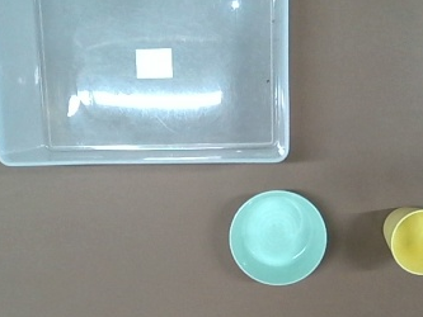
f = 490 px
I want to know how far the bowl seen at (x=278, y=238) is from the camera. 63.4 centimetres
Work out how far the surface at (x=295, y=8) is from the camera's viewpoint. 61.3 centimetres
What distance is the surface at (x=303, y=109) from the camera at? 62.0 centimetres
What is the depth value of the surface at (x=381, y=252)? 62.0 centimetres
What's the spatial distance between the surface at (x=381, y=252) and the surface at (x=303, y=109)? 21.3 centimetres
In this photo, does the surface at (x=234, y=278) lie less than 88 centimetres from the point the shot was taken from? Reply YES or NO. YES
